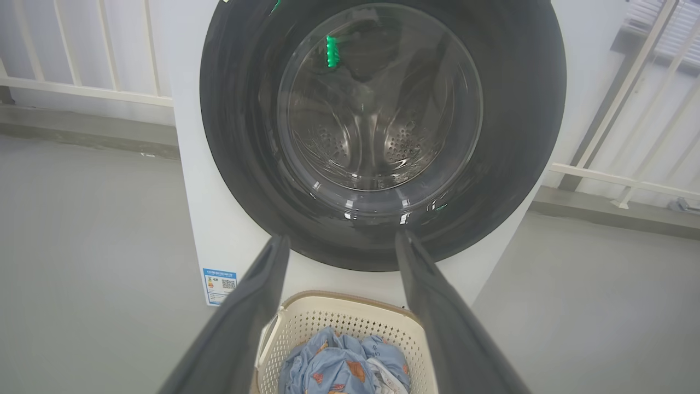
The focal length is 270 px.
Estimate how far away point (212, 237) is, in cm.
49.2
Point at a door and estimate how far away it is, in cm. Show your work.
Position in the image: (246, 137)
Edges: (206, 135), (556, 135)
Apparent span = 556 − 206 = 350 px
Physical span ≈ 46.4 cm
Depth = focal length × physical span / apparent span = 270 × 46.4 / 350 = 35.8 cm
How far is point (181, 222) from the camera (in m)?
0.85
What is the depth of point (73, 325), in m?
0.52
